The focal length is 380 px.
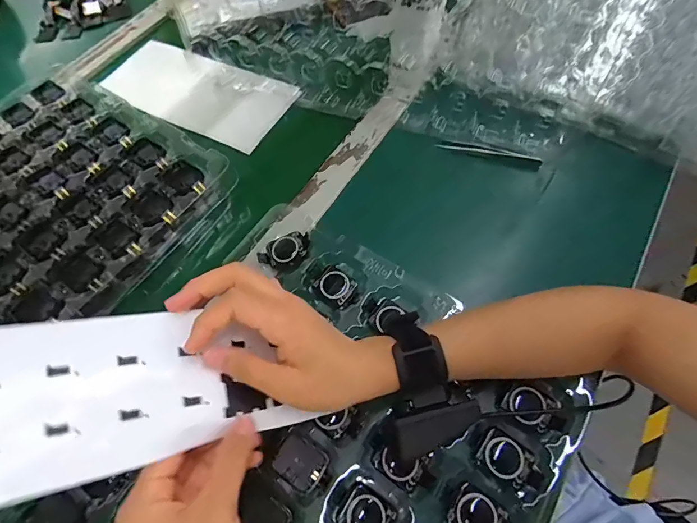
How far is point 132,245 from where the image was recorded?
1.250ft

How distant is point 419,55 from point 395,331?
34.5 cm

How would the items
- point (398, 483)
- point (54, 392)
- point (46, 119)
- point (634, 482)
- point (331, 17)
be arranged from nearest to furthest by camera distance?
point (54, 392)
point (398, 483)
point (331, 17)
point (46, 119)
point (634, 482)

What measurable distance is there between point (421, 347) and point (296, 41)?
0.38m

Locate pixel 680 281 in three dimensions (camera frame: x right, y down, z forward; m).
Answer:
(0.945, 0.058, 1.091)

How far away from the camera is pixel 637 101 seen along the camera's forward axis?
0.40 meters

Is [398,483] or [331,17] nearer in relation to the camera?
[398,483]

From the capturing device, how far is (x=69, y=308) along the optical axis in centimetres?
35.4

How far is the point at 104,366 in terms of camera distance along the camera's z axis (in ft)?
0.73

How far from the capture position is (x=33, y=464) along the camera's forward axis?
0.632 feet

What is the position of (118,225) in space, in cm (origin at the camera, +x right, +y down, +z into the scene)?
(-23.7, -3.7, 39.5)

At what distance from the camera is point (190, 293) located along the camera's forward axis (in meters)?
0.25

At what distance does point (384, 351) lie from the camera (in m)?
0.27

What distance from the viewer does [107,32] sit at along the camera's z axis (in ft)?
2.04

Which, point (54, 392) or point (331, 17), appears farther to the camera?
point (331, 17)

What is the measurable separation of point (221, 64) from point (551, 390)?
21.87 inches

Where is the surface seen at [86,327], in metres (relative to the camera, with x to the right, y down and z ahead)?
(-0.154, 0.039, 0.225)

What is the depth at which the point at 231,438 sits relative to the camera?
23.2 cm

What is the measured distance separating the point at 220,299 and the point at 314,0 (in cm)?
34.6

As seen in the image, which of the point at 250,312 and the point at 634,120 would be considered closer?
the point at 250,312

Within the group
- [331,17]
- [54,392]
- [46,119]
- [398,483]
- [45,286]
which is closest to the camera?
[54,392]

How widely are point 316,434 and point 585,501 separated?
0.32 m

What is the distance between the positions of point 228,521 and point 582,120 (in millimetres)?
495
